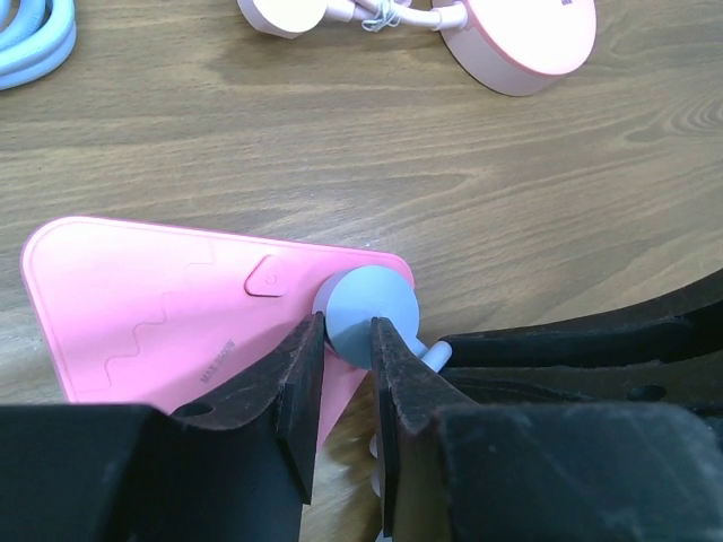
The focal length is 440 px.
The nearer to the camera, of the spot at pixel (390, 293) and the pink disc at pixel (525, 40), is the spot at pixel (390, 293).
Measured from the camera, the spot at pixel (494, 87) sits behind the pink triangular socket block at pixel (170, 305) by 0.119m.
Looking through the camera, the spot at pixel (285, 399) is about 0.084m away.
